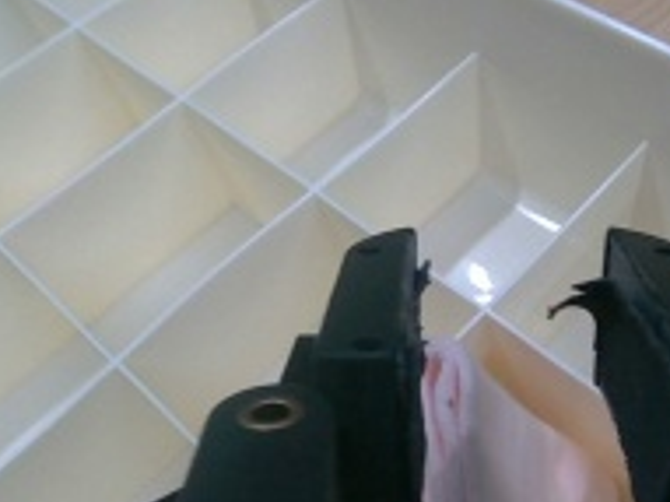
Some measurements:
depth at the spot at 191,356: 19.4 cm
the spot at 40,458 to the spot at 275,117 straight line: 13.0 cm
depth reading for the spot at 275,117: 25.9 cm
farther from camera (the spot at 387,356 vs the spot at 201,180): the spot at 201,180
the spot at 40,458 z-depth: 17.7 cm
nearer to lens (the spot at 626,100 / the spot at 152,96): the spot at 626,100
